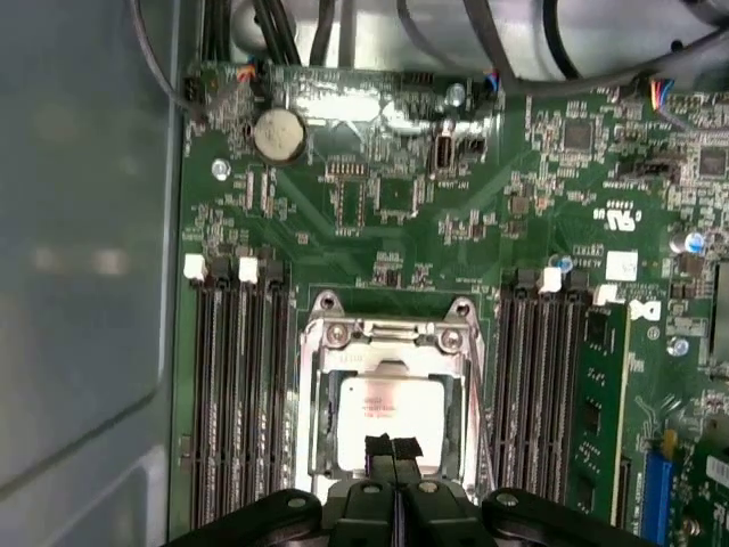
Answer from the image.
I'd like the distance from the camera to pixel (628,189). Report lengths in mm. 187
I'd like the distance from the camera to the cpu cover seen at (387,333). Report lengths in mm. 182
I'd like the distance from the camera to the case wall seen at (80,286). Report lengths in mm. 126
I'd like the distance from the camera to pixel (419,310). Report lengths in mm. 187
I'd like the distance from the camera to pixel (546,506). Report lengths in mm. 101
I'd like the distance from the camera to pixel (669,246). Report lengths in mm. 188
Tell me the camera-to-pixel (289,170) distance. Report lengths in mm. 185
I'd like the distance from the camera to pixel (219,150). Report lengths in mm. 184
